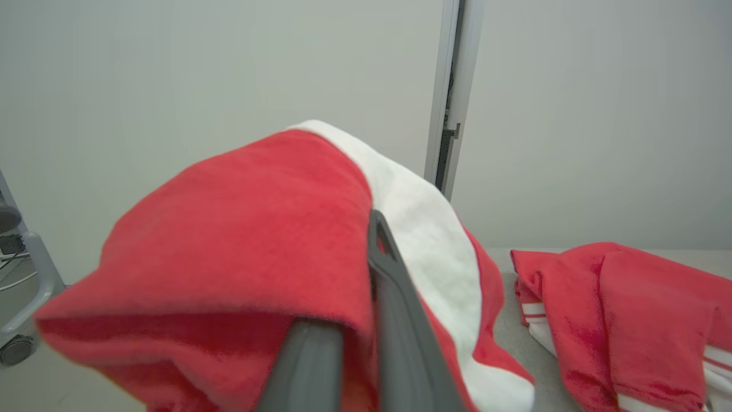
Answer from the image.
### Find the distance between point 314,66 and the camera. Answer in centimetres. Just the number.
54.2

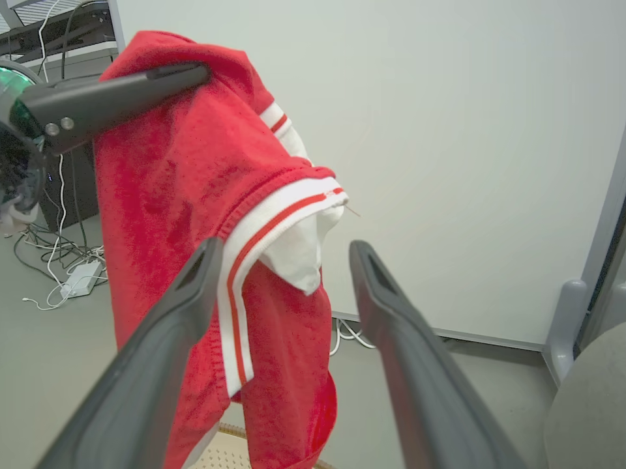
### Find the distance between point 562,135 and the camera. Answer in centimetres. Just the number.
54.1

